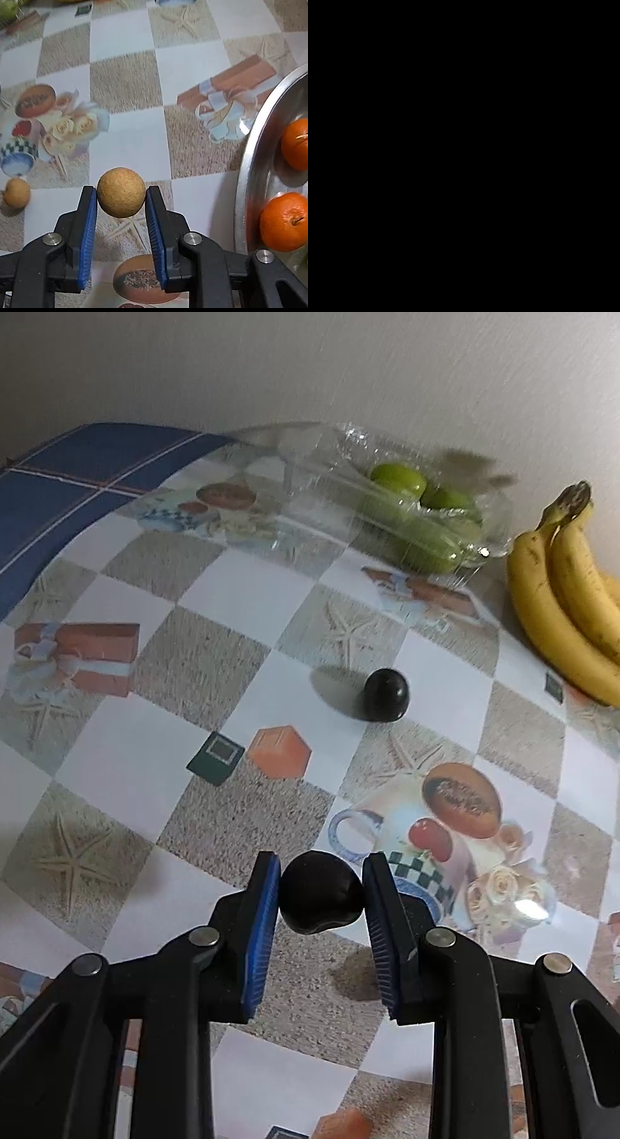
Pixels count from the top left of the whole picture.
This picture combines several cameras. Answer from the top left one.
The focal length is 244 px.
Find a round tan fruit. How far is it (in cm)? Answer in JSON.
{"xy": [120, 192], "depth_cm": 11.3}
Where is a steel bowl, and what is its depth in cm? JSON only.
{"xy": [250, 176], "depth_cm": 13.1}
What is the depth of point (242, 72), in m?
0.188
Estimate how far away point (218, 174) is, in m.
0.168
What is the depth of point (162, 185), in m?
0.178
